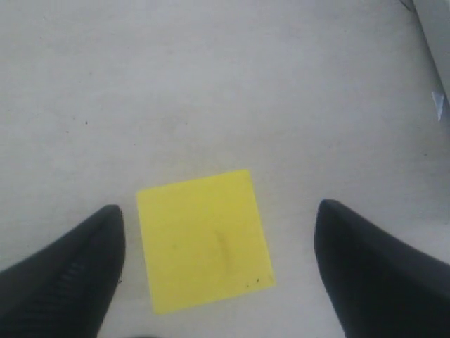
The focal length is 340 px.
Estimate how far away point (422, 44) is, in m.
0.279
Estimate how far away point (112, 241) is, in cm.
9.7
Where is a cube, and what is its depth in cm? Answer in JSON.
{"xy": [204, 240], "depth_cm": 16.6}
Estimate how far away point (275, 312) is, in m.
0.217
